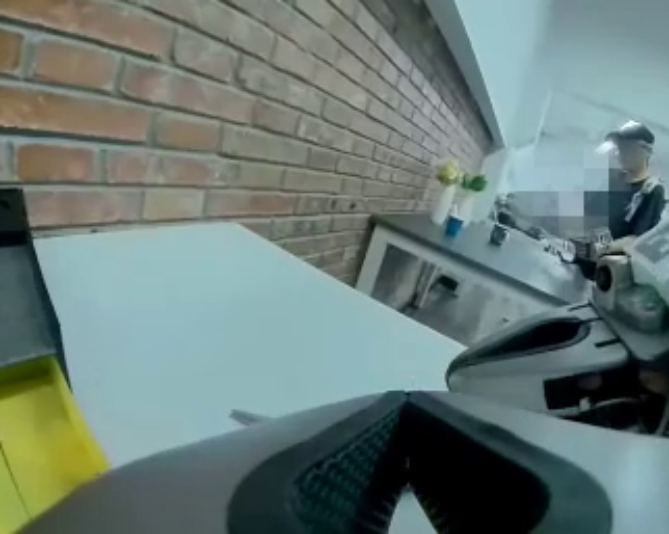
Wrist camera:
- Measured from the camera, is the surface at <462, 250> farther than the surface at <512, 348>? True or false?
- True.
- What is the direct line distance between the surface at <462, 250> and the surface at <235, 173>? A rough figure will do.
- 74 centimeters.
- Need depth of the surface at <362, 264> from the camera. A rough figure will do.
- 120 centimeters.
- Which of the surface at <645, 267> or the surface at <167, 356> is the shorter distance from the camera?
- The surface at <645, 267>.
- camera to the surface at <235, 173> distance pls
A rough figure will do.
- 57 centimeters.
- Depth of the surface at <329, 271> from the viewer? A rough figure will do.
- 102 centimeters.
